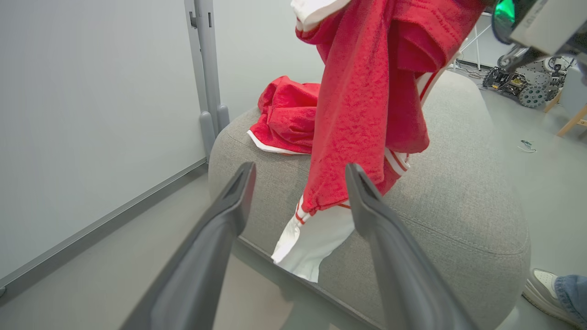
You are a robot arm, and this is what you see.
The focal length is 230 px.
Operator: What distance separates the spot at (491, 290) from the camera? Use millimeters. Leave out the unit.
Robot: 256
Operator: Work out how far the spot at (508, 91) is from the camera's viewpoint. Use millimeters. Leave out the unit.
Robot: 2014
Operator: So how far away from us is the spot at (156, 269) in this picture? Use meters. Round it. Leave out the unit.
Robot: 0.50
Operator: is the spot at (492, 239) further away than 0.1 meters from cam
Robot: yes
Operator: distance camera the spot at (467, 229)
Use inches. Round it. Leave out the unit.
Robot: 11
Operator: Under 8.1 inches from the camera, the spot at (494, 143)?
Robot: no
